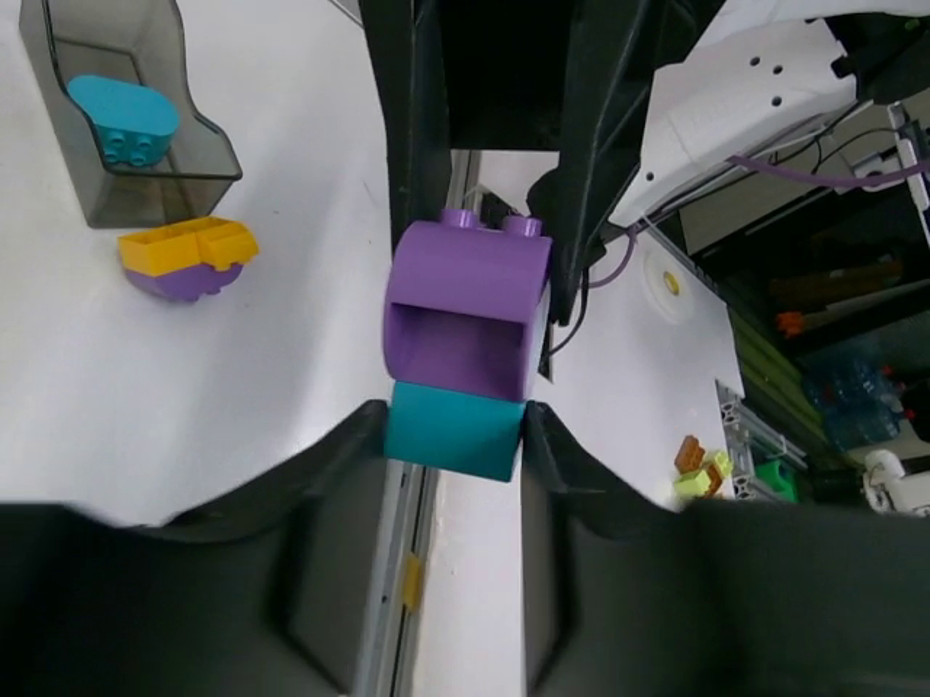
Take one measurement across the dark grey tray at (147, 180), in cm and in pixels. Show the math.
Real span: about 8.8 cm
Edge pixels: (54, 129), (186, 83)
Apparent span = sqrt((186 - 54)^2 + (129 - 83)^2) = 140 px
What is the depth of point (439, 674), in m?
0.39
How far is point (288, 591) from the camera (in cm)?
6.5
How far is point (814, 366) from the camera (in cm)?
398.8
